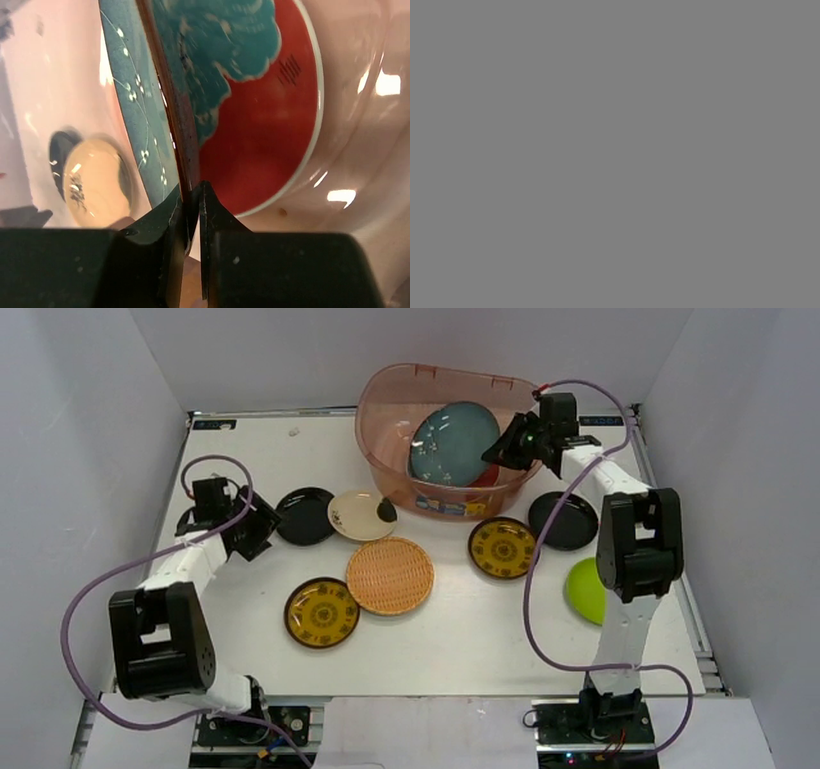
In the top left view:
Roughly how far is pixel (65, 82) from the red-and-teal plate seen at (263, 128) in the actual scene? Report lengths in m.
Somewhere around 0.383m.

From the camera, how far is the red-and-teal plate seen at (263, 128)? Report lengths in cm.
Roughly 20.3cm.

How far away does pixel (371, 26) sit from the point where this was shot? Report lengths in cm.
15.2cm or so.

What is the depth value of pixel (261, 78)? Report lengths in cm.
It's 19.3cm away.

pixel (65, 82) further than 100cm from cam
No.

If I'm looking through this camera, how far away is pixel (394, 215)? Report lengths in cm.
It's 16.4cm away.

